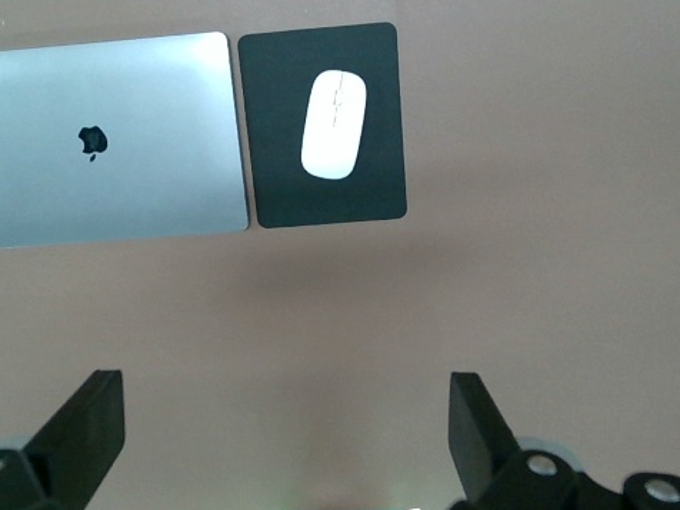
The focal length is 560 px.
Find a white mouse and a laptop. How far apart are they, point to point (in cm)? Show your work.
White mouse: at (333, 127), depth ≈ 58.3 cm
Laptop: at (92, 142), depth ≈ 58.9 cm
Difference in the image plane ≈ 25.8 cm
Depth difference = 58.9 - 58.3 = 0.6 cm
Total distance = sqrt(difference in the image plane^2 + depth difference^2) = sqrt(25.8^2 + 0.6^2) = 25.8 cm
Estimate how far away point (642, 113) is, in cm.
57.3
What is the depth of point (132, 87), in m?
0.57
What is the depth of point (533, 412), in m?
0.65
